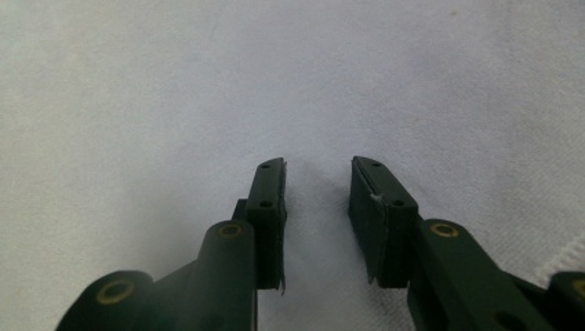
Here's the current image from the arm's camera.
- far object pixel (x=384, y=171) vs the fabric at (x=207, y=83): fabric at (x=207, y=83)
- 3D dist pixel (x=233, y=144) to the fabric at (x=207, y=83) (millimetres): 44
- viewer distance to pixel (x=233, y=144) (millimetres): 158
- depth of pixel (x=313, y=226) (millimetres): 138
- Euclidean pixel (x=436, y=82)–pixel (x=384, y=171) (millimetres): 87
